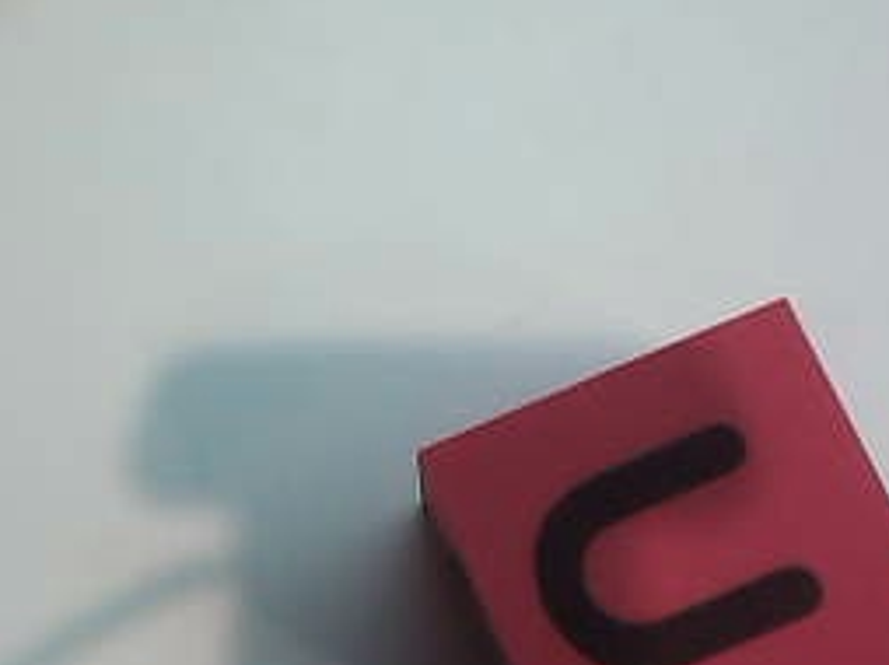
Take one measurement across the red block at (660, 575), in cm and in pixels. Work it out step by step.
Real size ≈ 5.0 cm
Edges: (498, 643), (879, 484)
Size in the image = √((879 − 498)² + (643 − 484)²) = 413 px
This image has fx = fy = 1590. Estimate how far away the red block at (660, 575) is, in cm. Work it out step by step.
Depth = focal length × real size / size in the image = 1590 × 5.0 / 413 = 19.2 cm
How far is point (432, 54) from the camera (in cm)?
26.3
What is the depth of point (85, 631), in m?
0.252
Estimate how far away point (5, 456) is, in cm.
25.9
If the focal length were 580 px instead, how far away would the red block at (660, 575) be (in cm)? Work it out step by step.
Depth = focal length × real size / size in the image = 580 × 5.0 / 413 = 7.0 cm
